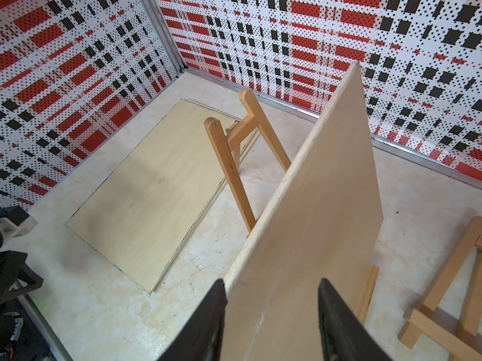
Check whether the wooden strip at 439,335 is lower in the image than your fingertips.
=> Yes.
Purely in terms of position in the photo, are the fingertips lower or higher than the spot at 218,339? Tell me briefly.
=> In the photo, the fingertips appear higher than the spot at 218,339.
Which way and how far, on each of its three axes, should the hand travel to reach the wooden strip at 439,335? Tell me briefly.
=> Head 26.4 centimeters right, 25.5 centimeters down and 11.7 centimeters forward.
